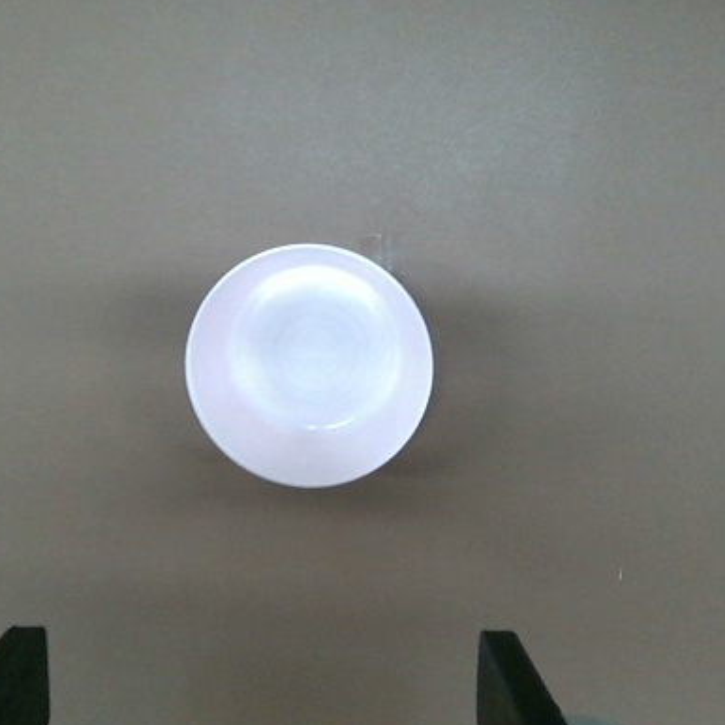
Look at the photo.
the white bowl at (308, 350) approach depth from the jaw tips ... 231 millimetres
sideways offset of the white bowl from fingertips ... right by 8 millimetres
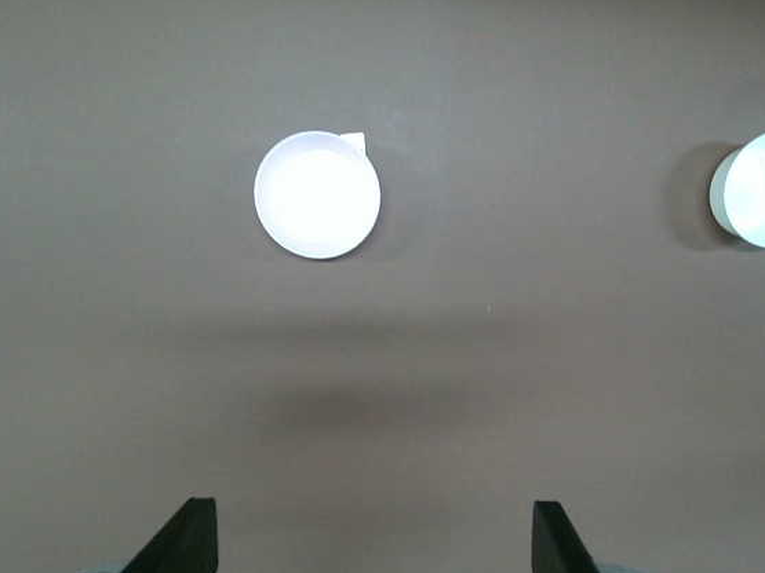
the white bowl at (316, 186) approach depth from the jaw tips ... 397 millimetres
sideways offset of the white bowl at (316, 186) from fingertips ... left by 87 millimetres
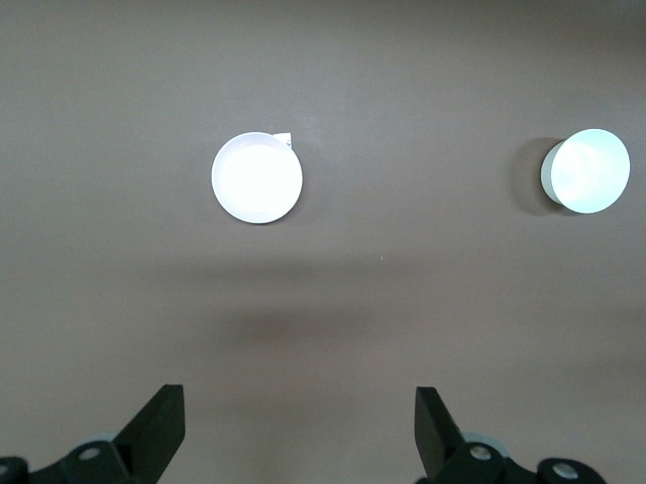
the white bowl at (256, 175) approach depth from the jaw tips ... 405 millimetres
sideways offset of the white bowl at (256, 175) from fingertips ... left by 89 millimetres
